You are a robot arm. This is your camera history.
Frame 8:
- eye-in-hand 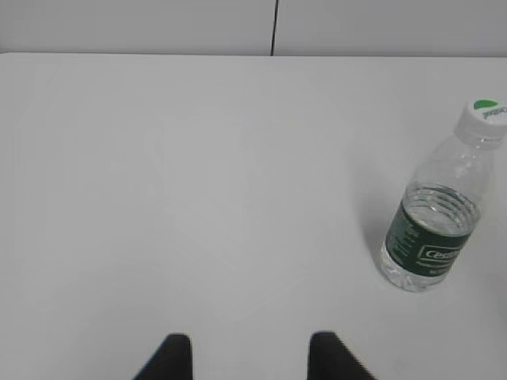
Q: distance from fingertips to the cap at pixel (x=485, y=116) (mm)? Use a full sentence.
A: The separation between the fingertips and the cap at pixel (x=485, y=116) measures 296 millimetres.
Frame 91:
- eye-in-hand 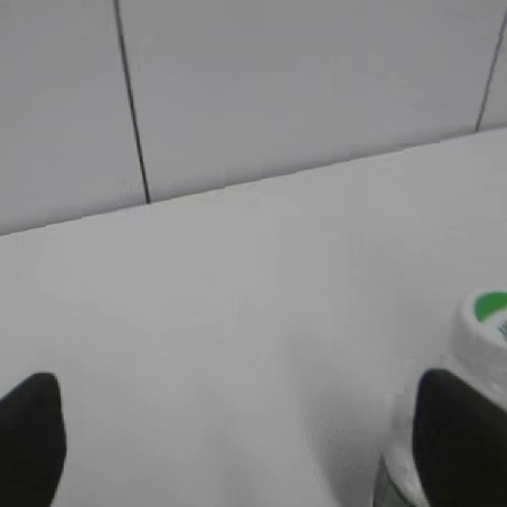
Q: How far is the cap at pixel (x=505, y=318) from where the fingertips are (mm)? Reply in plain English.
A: Straight-line range from the fingertips to the cap at pixel (x=505, y=318): 130 millimetres.
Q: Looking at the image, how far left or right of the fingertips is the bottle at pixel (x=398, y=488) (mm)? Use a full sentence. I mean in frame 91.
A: The TCP must translate sideways to align with the bottle at pixel (x=398, y=488), by 75 millimetres to the right.
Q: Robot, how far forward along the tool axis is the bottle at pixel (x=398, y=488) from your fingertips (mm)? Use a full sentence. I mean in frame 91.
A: Looking down the gripper's axis, the fingertips are behind the bottle at pixel (x=398, y=488) by 97 millimetres.
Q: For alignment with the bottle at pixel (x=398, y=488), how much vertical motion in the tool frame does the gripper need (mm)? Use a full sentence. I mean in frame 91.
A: In the tool frame, the up-or-down offset from the tool line to the bottle at pixel (x=398, y=488) is 115 millimetres down.
